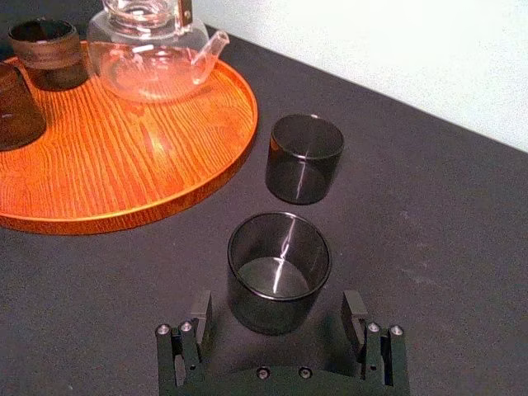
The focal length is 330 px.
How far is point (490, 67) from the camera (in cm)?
37.6
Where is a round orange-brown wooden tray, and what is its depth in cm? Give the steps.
Pixel: (116, 164)
Edges: (27, 145), (248, 149)
Span in the image = √((248 − 27)² + (149 − 145)²) = 221 px
Physical span ≈ 22.2 cm
Depth = focal length × physical span ÷ span in the image = 330 × 22.2 ÷ 221 = 33.1 cm
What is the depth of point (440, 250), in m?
0.285
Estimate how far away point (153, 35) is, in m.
0.342
